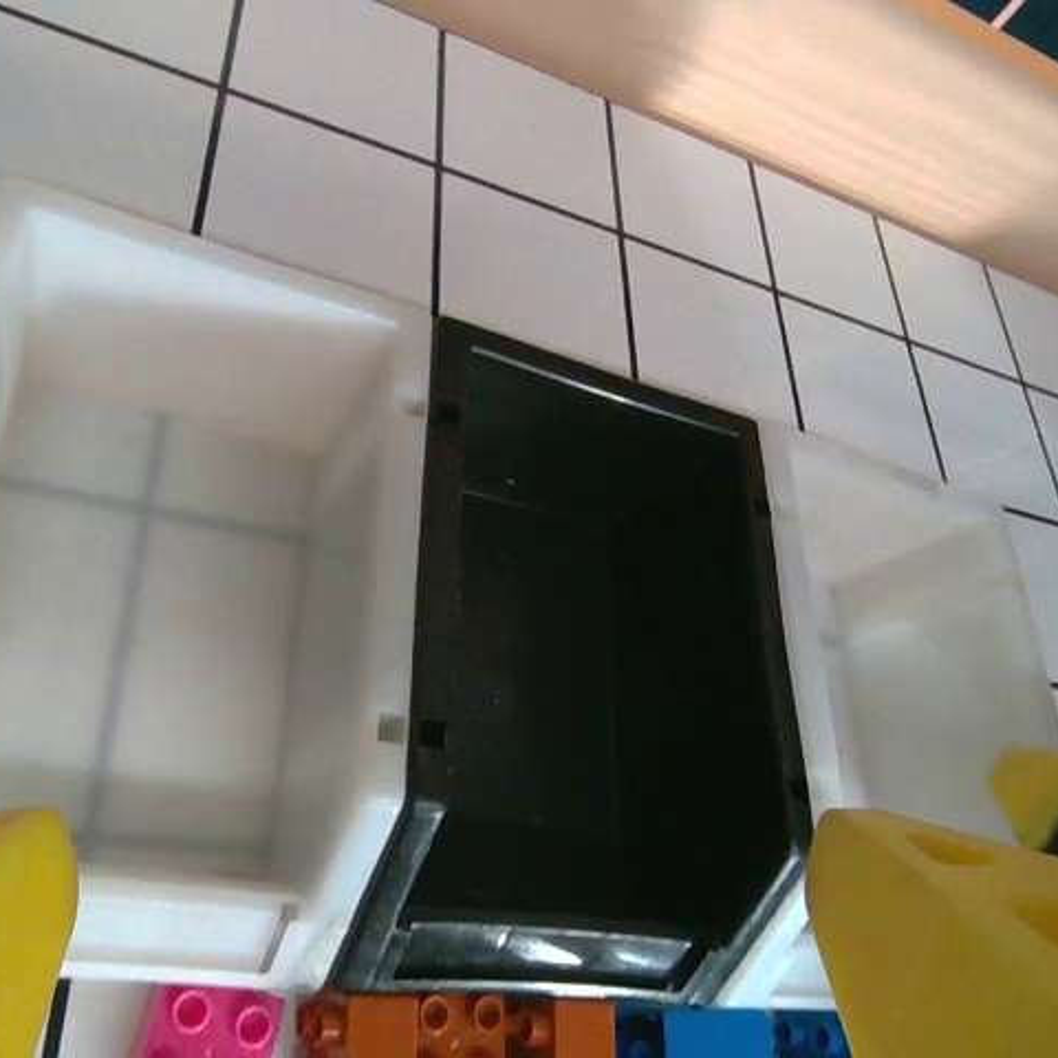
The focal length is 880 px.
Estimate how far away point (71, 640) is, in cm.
25.4
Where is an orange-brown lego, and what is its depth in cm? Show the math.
Position in the image: (437, 1023)
Opposite edges: (298, 1024), (613, 1024)
Size in pixels = 613 - 298 = 315 px
Actual size ~ 8.7 cm
Distance from the camera = focal length * actual size / size in pixels = 880 * 8.7 / 315 = 24.3 cm
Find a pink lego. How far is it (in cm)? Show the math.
Position in the image: (192, 1019)
Opposite edges: (144, 1021), (278, 1021)
Size in pixels = 278 - 144 = 134 px
Actual size ~ 3.2 cm
Distance from the camera = focal length * actual size / size in pixels = 880 * 3.2 / 134 = 21.0 cm
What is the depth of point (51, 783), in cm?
23.7
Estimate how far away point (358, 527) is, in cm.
24.0
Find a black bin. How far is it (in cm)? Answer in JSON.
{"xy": [602, 832], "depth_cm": 29.5}
